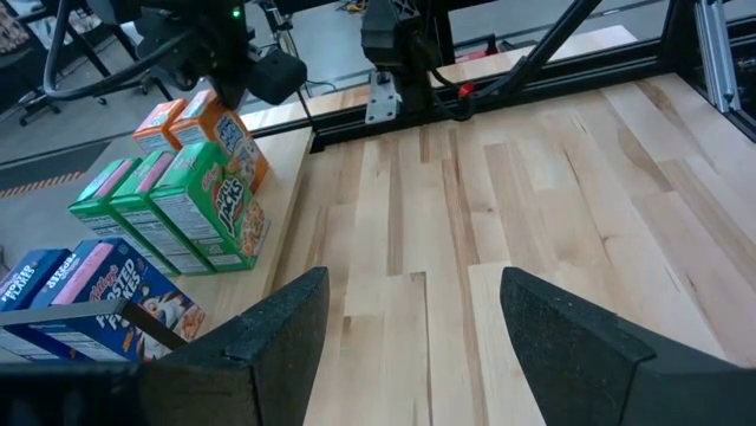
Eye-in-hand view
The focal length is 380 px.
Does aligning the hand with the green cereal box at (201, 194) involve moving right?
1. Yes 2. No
2
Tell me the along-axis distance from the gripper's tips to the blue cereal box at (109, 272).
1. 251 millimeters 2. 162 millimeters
2
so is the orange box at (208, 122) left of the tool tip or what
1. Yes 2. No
1
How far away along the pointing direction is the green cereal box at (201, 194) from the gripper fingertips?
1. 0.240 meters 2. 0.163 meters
1
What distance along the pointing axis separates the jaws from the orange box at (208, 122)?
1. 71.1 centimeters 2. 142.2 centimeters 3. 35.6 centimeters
3
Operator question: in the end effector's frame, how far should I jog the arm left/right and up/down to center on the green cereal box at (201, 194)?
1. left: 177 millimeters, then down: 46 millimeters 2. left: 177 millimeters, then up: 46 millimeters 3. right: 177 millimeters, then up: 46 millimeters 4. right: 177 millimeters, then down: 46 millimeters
1
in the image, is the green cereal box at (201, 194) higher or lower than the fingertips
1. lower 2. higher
2
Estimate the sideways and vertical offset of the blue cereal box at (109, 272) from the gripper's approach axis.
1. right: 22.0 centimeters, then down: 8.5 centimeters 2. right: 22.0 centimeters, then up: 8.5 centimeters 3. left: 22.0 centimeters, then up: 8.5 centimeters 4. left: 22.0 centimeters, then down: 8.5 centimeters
4
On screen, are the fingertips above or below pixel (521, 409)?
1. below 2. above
2
